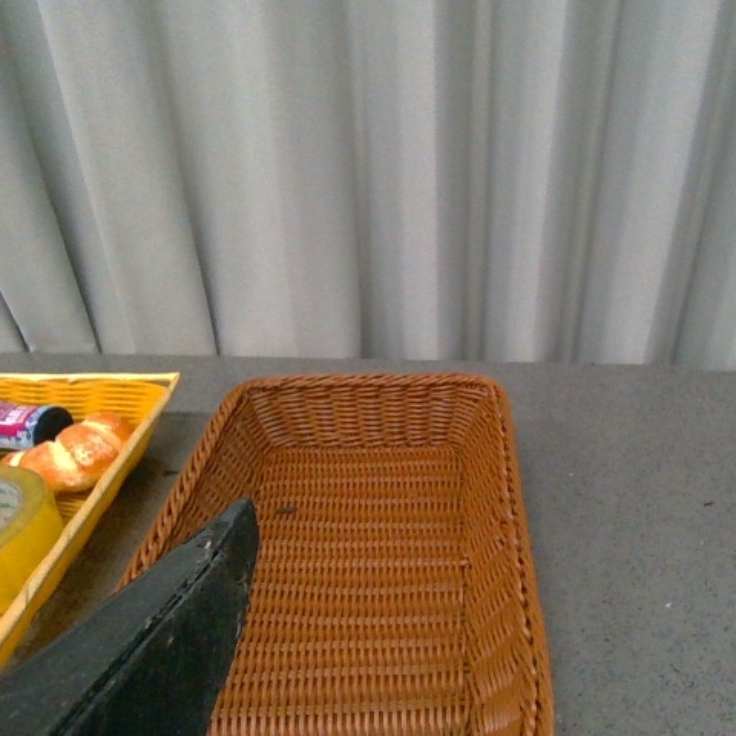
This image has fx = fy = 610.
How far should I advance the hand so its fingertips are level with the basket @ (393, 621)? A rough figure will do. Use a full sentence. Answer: Along the tool axis, the basket @ (393, 621) sits beyond the tool tip by 19 centimeters.
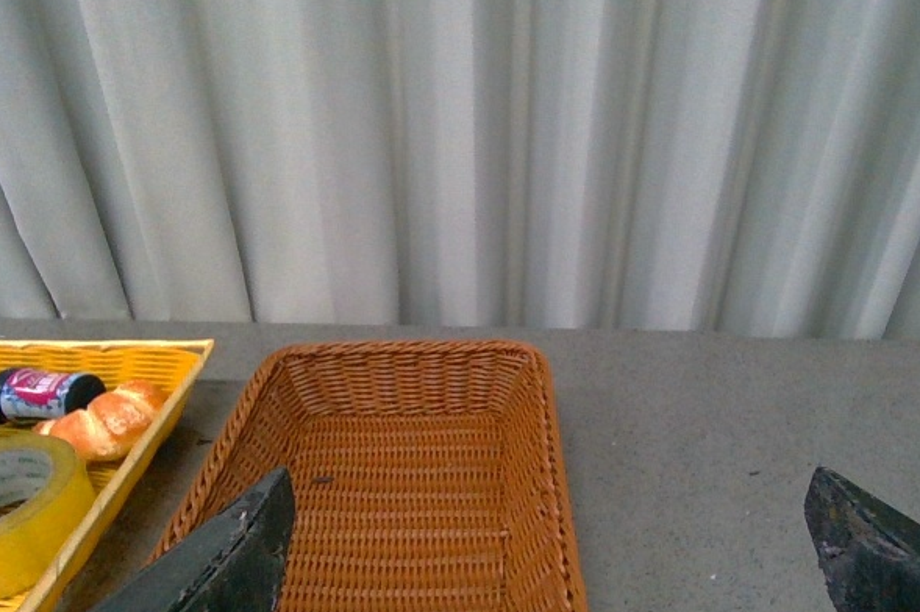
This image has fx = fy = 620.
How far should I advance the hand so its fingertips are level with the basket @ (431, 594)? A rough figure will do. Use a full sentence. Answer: Along the tool axis, the basket @ (431, 594) sits beyond the tool tip by 19 centimeters.
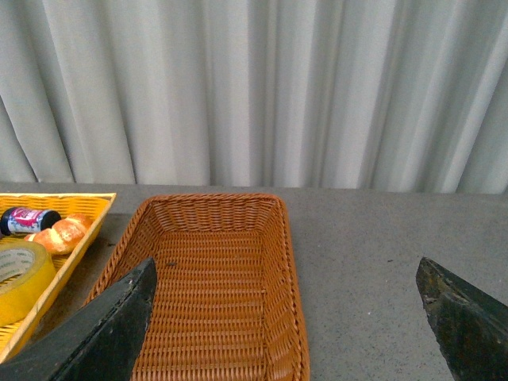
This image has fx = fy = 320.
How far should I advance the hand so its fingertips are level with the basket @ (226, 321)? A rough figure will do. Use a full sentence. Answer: Along the tool axis, the basket @ (226, 321) sits beyond the tool tip by 19 centimeters.
